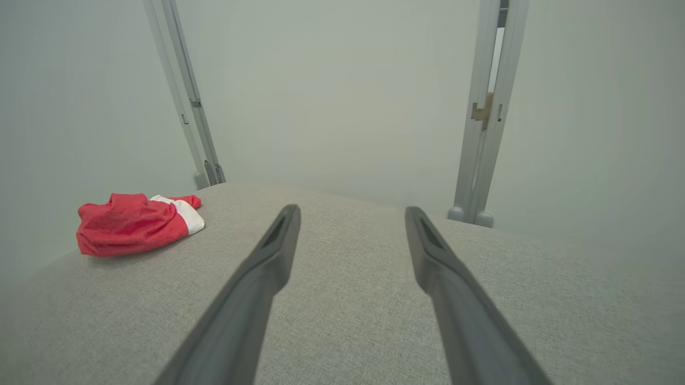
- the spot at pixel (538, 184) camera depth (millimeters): 573
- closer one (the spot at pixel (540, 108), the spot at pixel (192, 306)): spot at pixel (192, 306)
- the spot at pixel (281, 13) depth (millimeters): 710
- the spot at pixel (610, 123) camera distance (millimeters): 469
